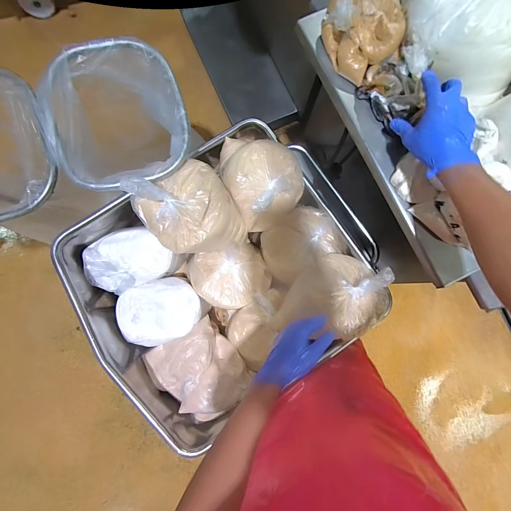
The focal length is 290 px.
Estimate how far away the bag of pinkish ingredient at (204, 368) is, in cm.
81.7
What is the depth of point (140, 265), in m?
0.819
